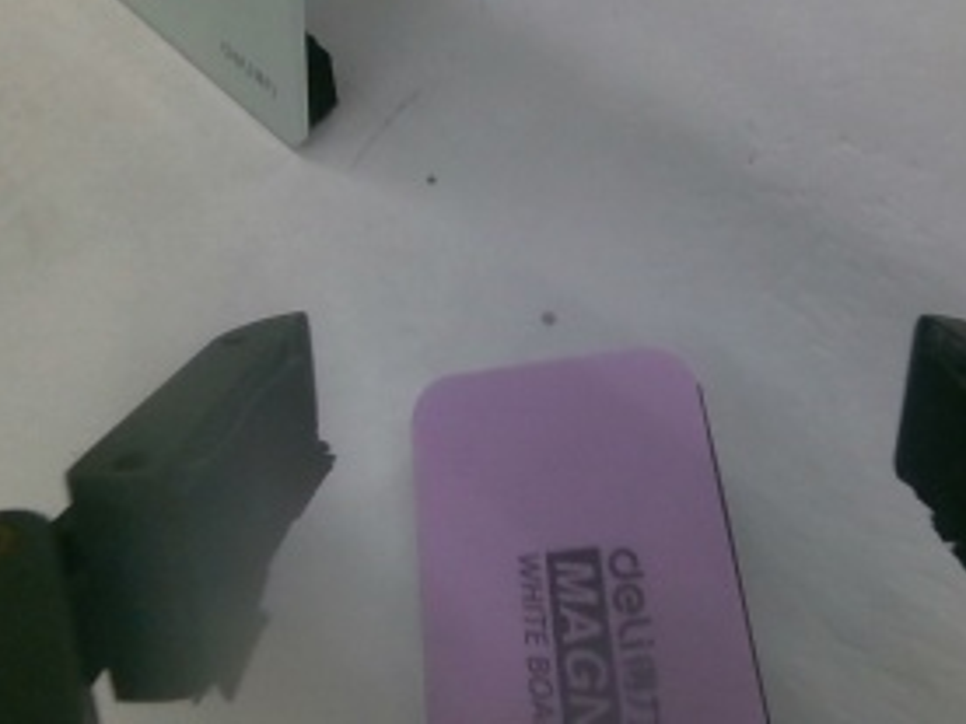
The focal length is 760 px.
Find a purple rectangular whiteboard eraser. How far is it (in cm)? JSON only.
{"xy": [586, 543], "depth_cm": 12.0}
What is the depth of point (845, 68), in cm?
18.9
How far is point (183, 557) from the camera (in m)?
0.067
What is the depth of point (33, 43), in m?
0.214
